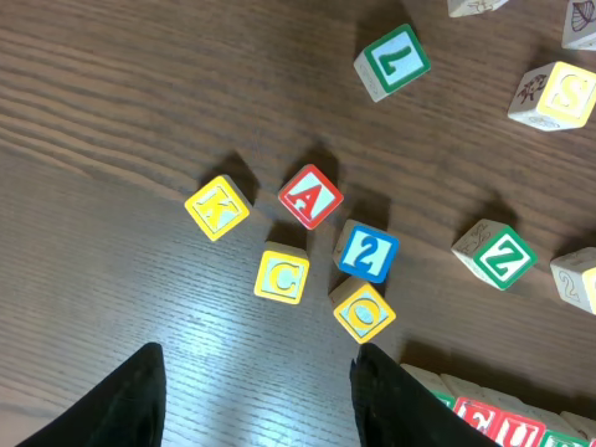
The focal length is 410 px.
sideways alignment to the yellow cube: right by 17cm
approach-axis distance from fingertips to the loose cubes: 16cm
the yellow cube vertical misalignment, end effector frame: up by 4cm
